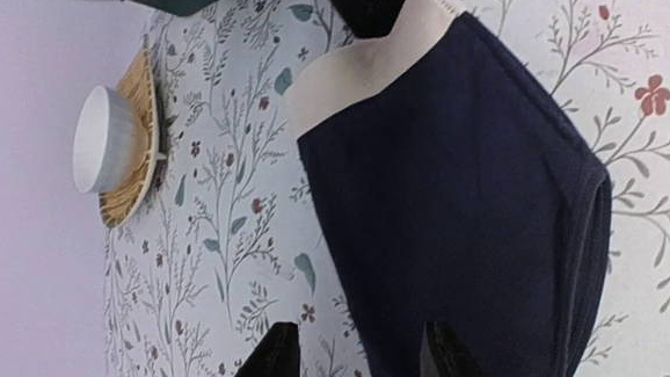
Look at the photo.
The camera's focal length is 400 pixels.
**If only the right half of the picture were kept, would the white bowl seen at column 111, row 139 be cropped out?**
Yes.

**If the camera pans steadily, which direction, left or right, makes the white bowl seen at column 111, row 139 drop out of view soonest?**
Right.

